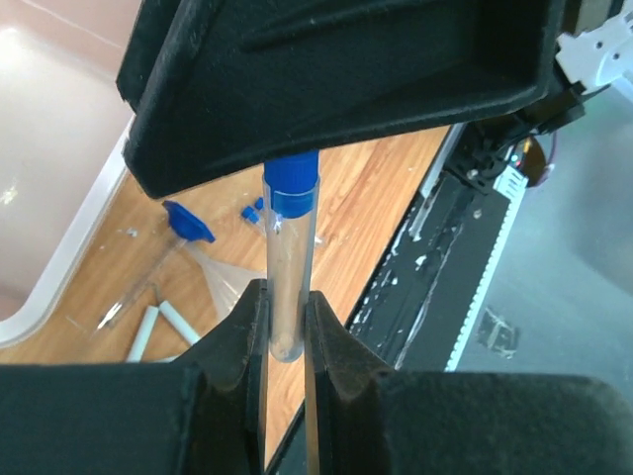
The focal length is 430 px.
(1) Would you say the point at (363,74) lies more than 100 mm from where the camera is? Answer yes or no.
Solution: No
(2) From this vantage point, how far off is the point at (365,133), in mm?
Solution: Roughly 83 mm
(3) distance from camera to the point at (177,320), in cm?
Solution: Roughly 37.7 cm
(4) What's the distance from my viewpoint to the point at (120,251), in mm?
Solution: Roughly 381 mm
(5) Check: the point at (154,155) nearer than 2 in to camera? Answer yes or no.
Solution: No
